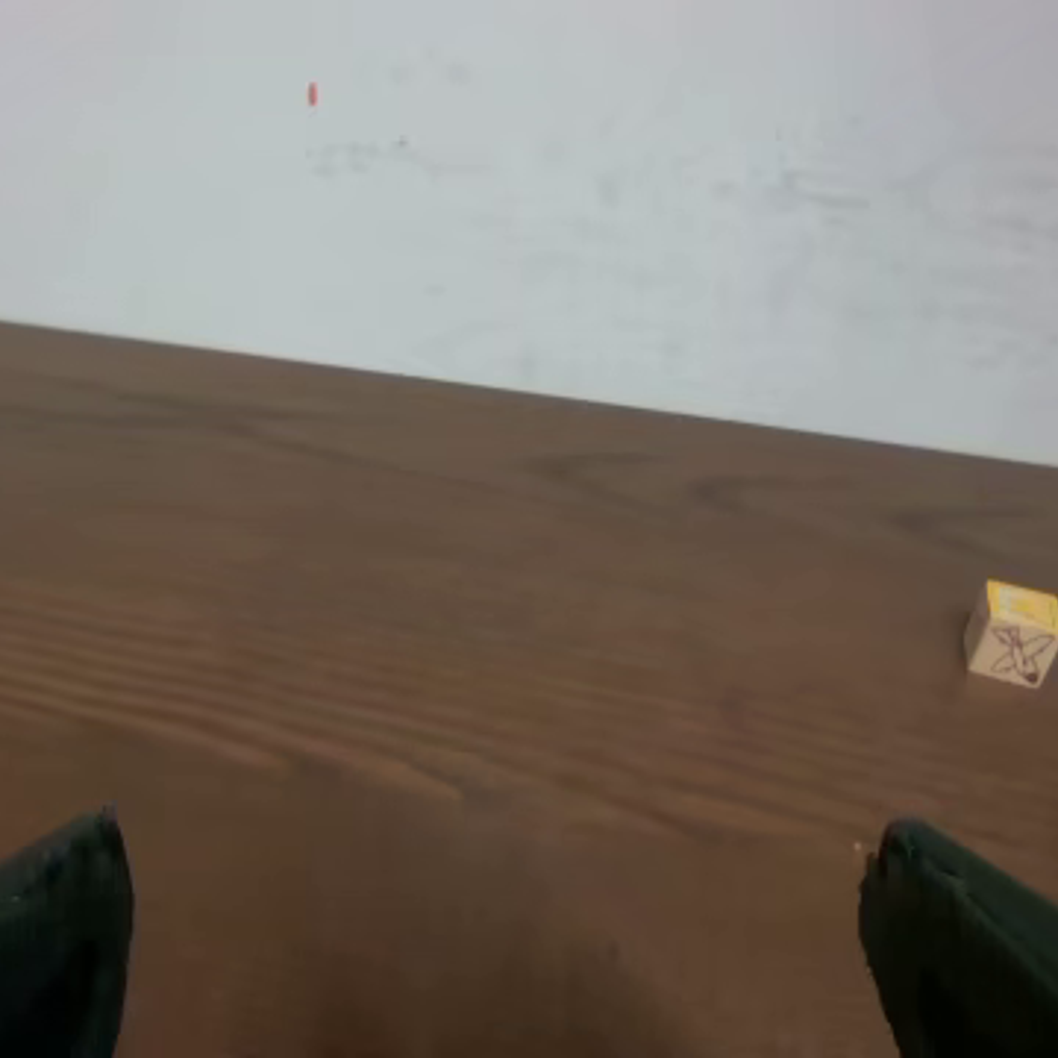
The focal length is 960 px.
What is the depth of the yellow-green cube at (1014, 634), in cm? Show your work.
Physical span ≈ 4.0 cm
Edge pixels: (1004, 679), (1026, 588)
Span in pixels = sqrt((1026 - 1004)^2 + (679 - 588)^2) = 94 px
Distance from the camera = focal length * physical span / span in pixels = 960 * 4.0 / 94 = 40.9 cm
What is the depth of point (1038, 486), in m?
0.57
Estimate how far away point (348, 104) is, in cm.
55.5
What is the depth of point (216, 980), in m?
0.26
